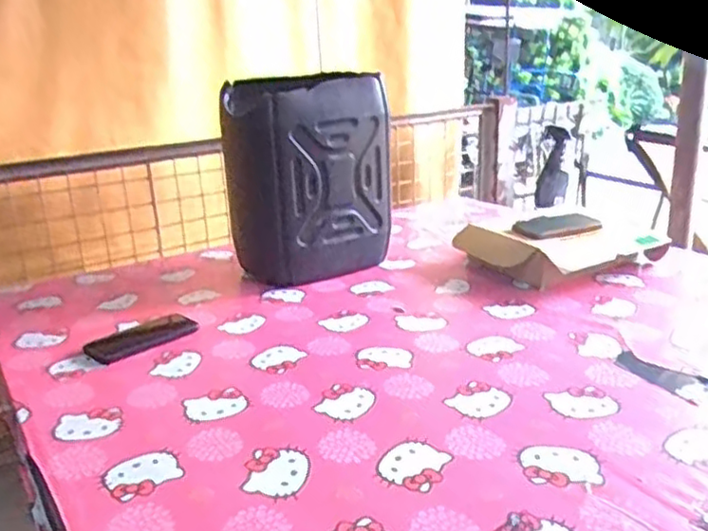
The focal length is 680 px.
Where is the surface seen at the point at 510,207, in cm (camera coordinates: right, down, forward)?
(48.1, -18.0, 210.8)

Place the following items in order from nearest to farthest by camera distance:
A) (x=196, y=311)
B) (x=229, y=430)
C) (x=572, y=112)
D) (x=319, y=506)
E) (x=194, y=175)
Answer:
(x=319, y=506) < (x=229, y=430) < (x=196, y=311) < (x=194, y=175) < (x=572, y=112)

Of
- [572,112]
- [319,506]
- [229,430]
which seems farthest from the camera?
[572,112]

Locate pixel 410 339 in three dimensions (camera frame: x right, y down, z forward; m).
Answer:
(0.086, 0.114, 1.048)

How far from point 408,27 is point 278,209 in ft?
3.795

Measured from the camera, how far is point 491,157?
2038 mm

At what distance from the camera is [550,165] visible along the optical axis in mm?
2161

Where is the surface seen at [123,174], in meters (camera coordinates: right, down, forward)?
(-0.488, -0.192, 1.451)

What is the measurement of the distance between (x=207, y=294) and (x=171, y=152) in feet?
1.261

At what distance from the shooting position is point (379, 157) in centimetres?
130.8

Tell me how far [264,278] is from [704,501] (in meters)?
0.794

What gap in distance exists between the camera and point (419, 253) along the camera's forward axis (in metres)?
1.474

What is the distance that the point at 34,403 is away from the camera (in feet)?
2.967

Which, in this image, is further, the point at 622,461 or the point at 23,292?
the point at 23,292

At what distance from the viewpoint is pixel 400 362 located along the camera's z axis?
0.979m

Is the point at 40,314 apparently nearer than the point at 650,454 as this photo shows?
No

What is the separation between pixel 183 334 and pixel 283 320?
161 mm

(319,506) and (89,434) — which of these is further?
(89,434)

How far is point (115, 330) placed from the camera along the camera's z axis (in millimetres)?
1133

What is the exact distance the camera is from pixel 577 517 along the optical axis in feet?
2.125

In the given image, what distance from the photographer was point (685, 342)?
1000 mm

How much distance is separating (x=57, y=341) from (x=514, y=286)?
2.570 ft

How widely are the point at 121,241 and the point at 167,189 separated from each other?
0.500ft
